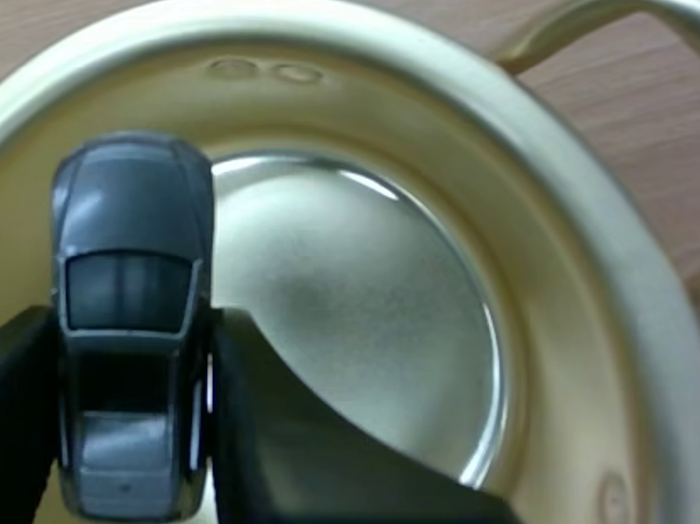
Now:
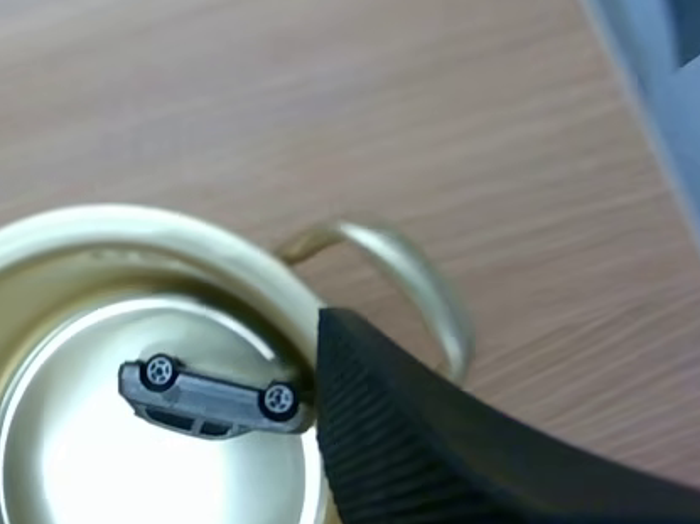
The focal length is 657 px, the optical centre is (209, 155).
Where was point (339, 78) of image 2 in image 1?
out of view
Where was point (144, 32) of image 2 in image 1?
out of view
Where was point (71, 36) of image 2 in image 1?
out of view
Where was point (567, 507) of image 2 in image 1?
on the gripper
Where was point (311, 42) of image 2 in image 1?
out of view
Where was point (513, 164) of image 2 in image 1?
out of view
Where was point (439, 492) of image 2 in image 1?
on the gripper
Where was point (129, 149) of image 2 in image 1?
out of view
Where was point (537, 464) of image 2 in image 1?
on the gripper
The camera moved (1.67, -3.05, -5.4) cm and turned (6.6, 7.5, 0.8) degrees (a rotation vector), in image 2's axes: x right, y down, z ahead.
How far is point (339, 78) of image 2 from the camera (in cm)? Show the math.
Same point in image 1: out of view, so can't triangulate
Depth by eye ≈ 26.1 cm
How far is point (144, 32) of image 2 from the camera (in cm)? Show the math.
Same point in image 1: out of view, so can't triangulate
Depth by eye ≈ 27.9 cm
